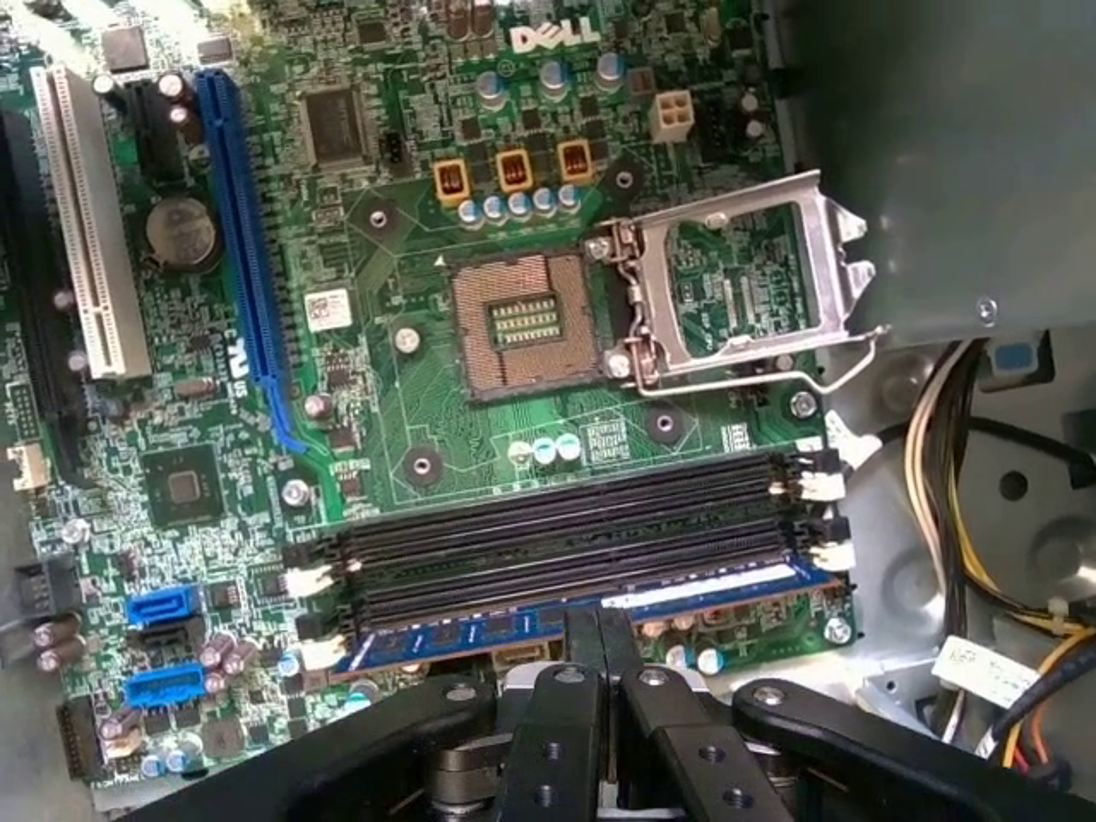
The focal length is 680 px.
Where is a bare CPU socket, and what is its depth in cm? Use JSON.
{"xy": [523, 315], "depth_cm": 20.5}
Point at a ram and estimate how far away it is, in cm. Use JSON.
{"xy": [437, 644], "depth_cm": 18.1}
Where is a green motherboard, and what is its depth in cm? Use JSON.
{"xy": [413, 413], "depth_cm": 20.6}
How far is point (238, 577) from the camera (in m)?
0.206
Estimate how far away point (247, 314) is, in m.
0.193
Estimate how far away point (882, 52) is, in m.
0.163
